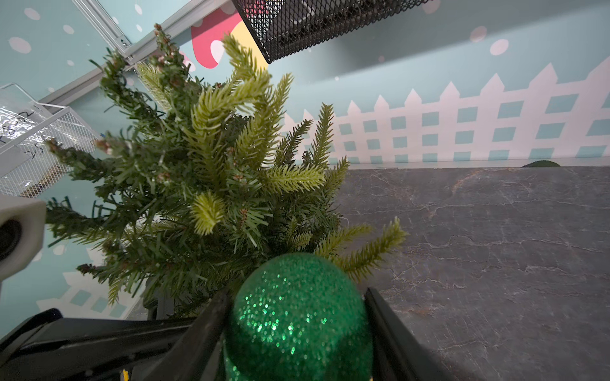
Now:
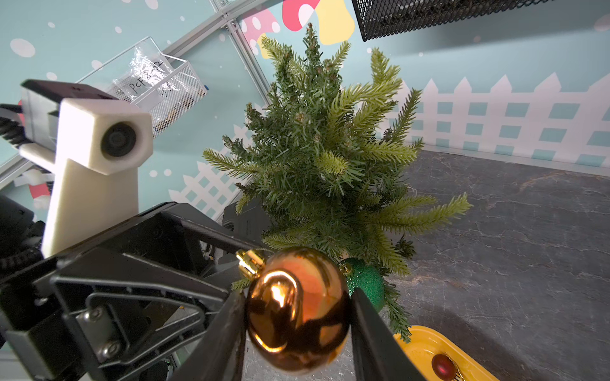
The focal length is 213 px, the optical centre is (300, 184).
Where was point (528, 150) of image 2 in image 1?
[449, 154]
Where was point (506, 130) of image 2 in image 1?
[426, 139]
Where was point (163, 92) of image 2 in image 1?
[37, 149]
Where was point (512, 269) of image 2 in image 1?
[468, 279]
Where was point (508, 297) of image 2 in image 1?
[473, 313]
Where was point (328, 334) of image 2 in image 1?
moved
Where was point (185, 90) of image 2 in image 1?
[72, 142]
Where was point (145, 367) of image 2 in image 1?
moved
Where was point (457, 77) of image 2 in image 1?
[374, 96]
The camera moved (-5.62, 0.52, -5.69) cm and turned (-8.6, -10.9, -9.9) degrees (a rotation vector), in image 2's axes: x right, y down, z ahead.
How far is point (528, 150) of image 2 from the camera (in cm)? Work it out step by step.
Same point in image 1: (449, 154)
Lens distortion: small
Without the rotation = (449, 154) rotated by (8.6, 10.9, 9.9) degrees = (532, 148)
Shift in x = 532 - 528 = 4 px, too small to triangulate
Depth ≈ 45.2 cm
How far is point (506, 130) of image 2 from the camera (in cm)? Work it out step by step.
Same point in image 1: (426, 139)
Lens distortion: small
Without the rotation = (426, 139) rotated by (8.6, 10.9, 9.9) degrees = (506, 126)
Shift in y = 126 - 130 = -4 px, too small to triangulate
Depth ≈ 45.2 cm
